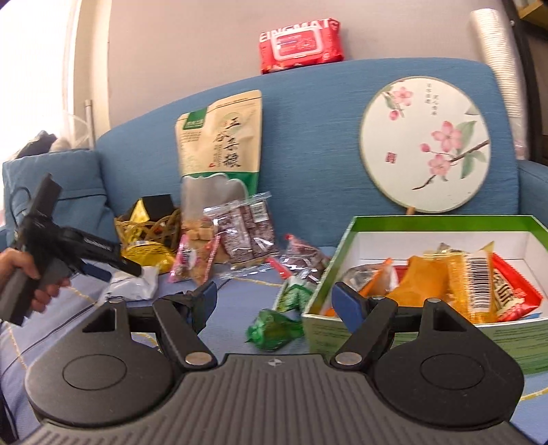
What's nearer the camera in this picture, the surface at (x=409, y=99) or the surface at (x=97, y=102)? the surface at (x=409, y=99)
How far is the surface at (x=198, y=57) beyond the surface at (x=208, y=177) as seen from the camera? roughly 12.2 cm
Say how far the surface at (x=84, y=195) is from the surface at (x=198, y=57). roughly 46.1 cm
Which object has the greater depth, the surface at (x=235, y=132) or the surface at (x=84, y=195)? the surface at (x=84, y=195)
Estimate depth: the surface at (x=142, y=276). roughly 31.8 cm
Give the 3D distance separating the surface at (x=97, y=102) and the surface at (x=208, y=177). roughly 71.5 cm
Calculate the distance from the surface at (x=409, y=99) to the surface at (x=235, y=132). roughly 27.9 cm
